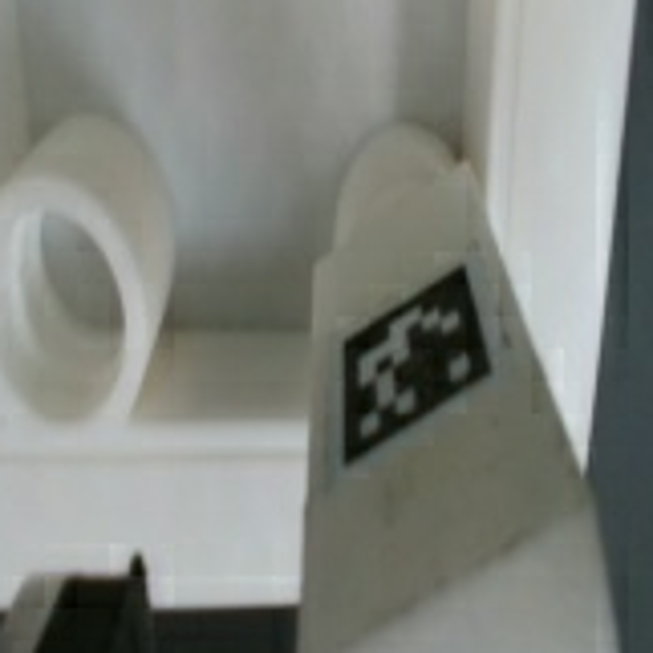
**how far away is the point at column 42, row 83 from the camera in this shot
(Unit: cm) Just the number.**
14.0

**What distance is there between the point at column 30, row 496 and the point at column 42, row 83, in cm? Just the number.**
4.8

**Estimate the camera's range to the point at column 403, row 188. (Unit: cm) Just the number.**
13.0

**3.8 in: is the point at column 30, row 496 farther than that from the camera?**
yes

